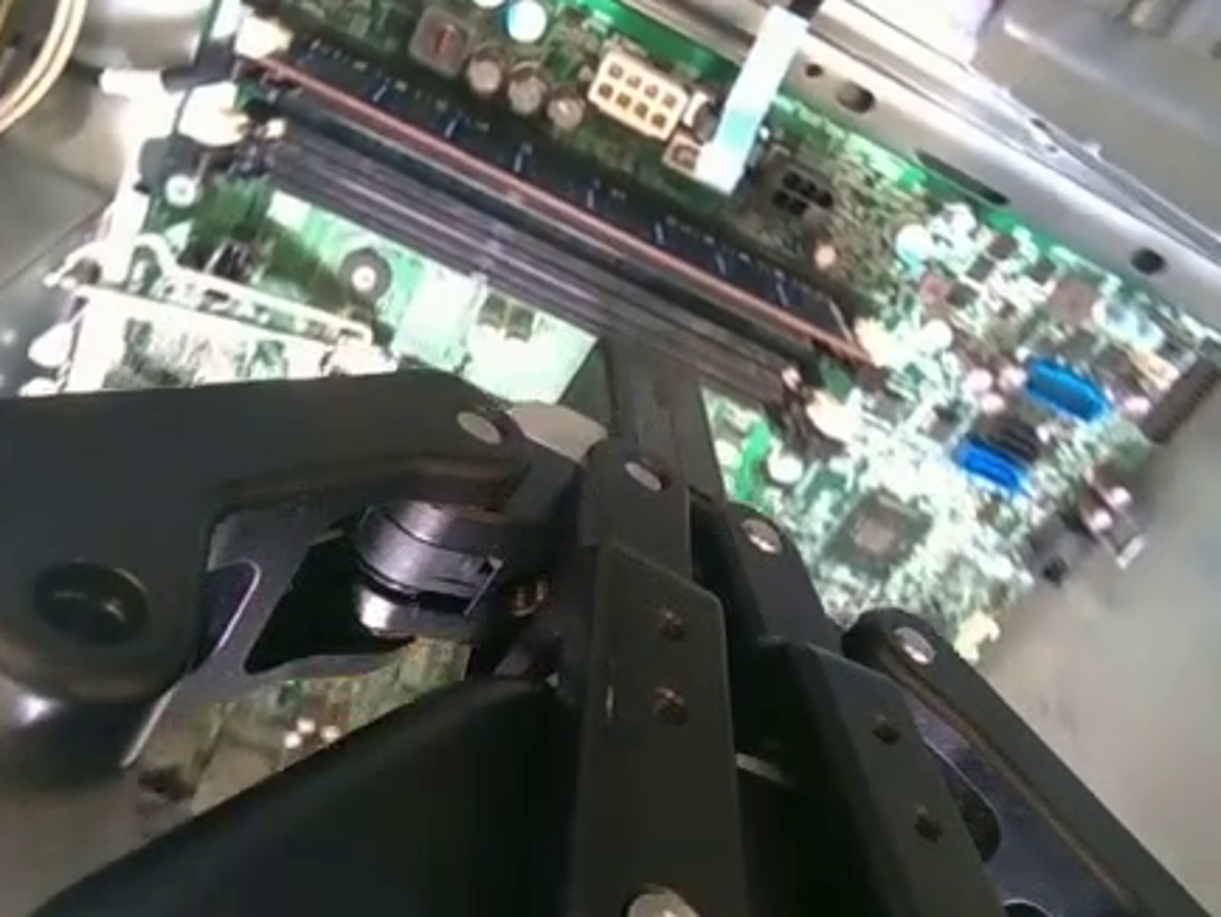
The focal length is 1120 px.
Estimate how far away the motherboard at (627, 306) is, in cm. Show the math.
True size: about 24.4 cm
Edges: (187, 106), (1140, 539)
Size in the image = sqrt((1140 - 187)^2 + (539 - 106)^2) = 1047 px
Depth = focal length * true size / size in the image = 1120 * 24.4 / 1047 = 26.1 cm
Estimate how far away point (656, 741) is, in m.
0.077
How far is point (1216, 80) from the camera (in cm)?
15.8
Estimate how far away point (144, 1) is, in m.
0.236
